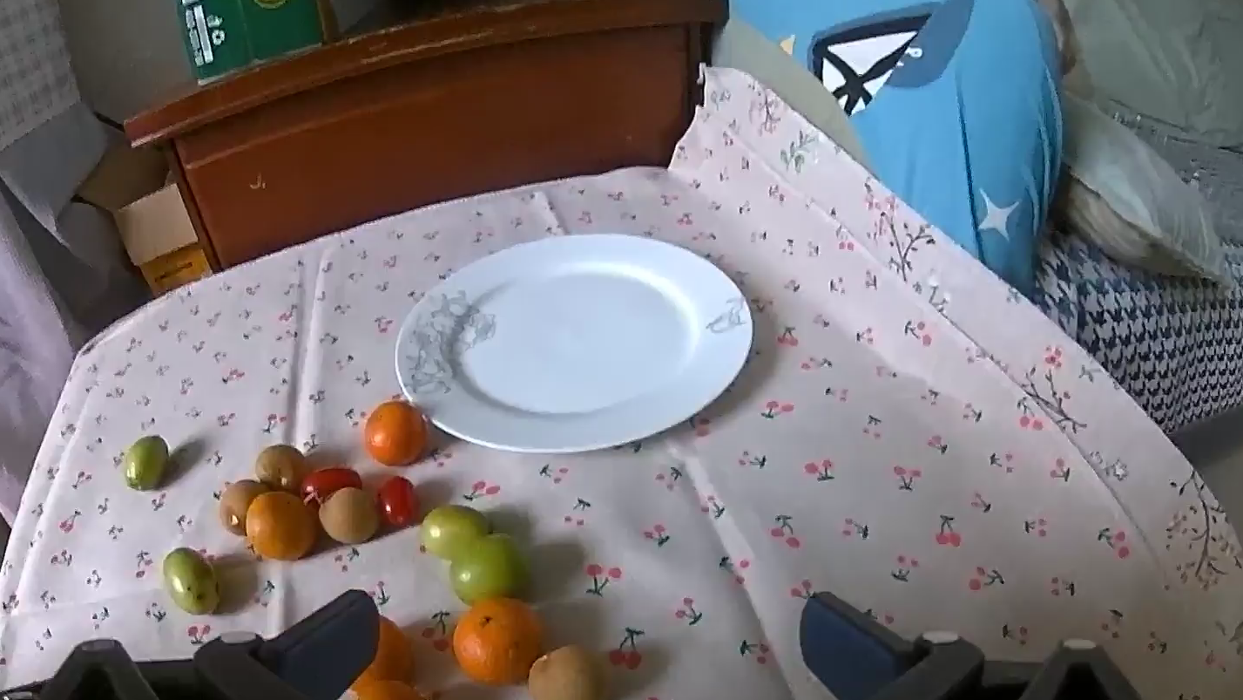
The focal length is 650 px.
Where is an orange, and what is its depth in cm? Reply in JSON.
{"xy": [498, 640], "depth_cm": 22.0}
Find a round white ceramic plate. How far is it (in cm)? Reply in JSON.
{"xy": [556, 344], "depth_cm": 37.1}
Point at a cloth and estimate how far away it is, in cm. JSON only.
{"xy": [914, 451], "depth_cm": 29.2}
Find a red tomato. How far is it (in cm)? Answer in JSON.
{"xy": [396, 493], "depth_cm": 28.9}
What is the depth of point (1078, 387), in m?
0.244
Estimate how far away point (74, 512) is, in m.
0.312
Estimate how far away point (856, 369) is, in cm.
33.7
